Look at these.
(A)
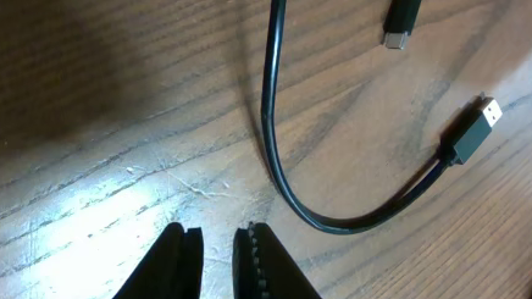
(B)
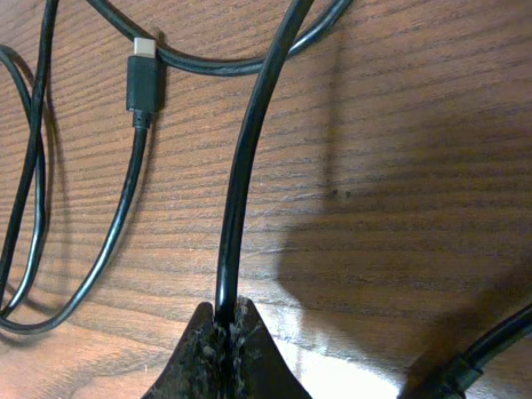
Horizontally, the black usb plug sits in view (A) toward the right.
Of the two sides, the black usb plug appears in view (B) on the left.
